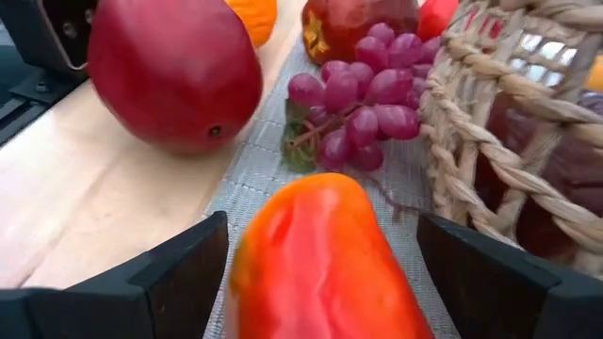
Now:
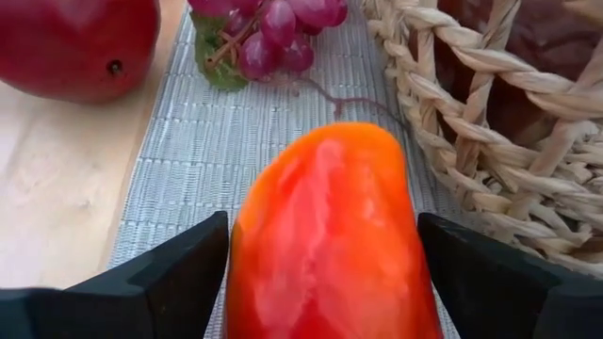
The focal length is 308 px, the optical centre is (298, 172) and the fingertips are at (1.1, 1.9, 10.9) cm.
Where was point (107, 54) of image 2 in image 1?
[214, 120]
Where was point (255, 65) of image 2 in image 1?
[332, 157]
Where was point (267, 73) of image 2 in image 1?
[338, 166]
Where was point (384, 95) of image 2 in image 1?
[430, 201]
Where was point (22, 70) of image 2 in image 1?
[139, 113]
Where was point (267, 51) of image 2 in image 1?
[345, 147]
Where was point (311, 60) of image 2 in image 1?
[380, 164]
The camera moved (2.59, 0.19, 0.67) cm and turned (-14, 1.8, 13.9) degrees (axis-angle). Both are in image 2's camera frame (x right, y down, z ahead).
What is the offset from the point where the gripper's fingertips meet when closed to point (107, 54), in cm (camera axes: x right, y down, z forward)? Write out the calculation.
Match in image 1: (214, 120)
Lens distortion: small
With the camera's turn undone = (214, 120) rotated by (14, -1.8, -13.9) degrees = (177, 63)
Disparity in x = 177 − 107 = 70 px
Pixels from centre = 177 − 298 = -121 px
Depth = (focal length × move right − pixels from centre × move ahead) / disparity = (308 × 2.59 − (-121) × 0.67) / 70 = (797.72 − (-81.07)) / 70 = 878.79 / 70 = 12.6 cm
Right of the camera = (x − centre x) × depth / focal length = (107 − 298) × 12.6 / 308 = -7.8 cm
Down from the camera = (y − centre y) × depth / focal length = (54 − 172) × 12.6 / 308 = -4.8 cm
Offset = (right, down, depth) − fingertips = (-7.8, -4.8, 12.6) − (1.1, 1.9, 10.9) = (-8.9, -6.7, 1.7) cm
Between the fingers? no
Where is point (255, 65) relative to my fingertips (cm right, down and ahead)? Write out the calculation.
Match in image 1: (332, 157)
Lens distortion: small
With the camera's turn undone = (332, 157) rotated by (14, -1.8, -13.9) degrees = (309, 73)
Disparity in x = 309 − 255 = 54 px
Pixels from centre = 309 − 298 = 11 px
Depth = (focal length × move right − pixels from centre × move ahead) / disparity = (308 × 2.59 − 11 × 0.67) / 54 = (797.72 − 7.37) / 54 = 790.35 / 54 = 14.6 cm
Right of the camera = (x − centre x) × depth / focal length = (255 − 298) × 14.6 / 308 = -2.0 cm
Down from the camera = (y − centre y) × depth / focal length = (65 − 172) × 14.6 / 308 = -5.1 cm
Offset = (right, down, depth) − fingertips = (-2.0, -5.1, 14.6) − (1.1, 1.9, 10.9) = (-3.1, -7.0, 3.7) cm
Between the fingers? no
